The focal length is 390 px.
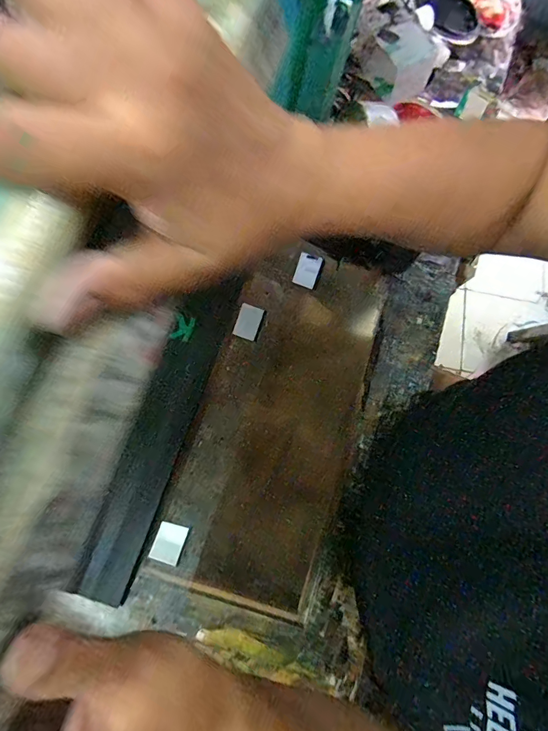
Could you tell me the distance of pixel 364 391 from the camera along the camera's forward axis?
0.466 metres

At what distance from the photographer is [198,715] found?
193 millimetres

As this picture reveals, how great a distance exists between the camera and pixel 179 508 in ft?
1.377

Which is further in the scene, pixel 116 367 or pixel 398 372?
pixel 398 372

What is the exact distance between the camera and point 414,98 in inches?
20.03

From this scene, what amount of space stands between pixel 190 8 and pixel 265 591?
462 millimetres

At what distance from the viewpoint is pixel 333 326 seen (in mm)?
477

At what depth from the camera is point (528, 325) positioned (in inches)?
53.44

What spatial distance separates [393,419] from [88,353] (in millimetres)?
371

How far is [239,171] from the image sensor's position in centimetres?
15.3

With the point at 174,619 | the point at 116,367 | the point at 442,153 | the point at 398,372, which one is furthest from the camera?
the point at 398,372

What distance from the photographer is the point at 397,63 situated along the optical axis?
478 millimetres

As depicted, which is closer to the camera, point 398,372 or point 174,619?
point 174,619

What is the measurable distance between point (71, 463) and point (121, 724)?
4.70 inches

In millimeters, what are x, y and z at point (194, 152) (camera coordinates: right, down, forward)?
(-28, -75, 136)

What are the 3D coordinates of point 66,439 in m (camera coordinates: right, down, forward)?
(-0.082, 0.029, 0.153)

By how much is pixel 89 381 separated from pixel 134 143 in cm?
9.1

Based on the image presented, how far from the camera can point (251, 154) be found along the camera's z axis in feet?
0.520

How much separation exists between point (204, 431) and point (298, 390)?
12.0cm

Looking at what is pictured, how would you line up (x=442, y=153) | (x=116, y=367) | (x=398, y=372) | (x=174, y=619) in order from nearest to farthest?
(x=116, y=367)
(x=442, y=153)
(x=174, y=619)
(x=398, y=372)

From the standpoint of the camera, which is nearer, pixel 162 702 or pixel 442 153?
pixel 162 702

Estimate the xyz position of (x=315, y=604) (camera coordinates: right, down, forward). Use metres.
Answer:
(0.044, 0.255, 0.415)

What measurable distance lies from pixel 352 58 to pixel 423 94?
4.11 inches
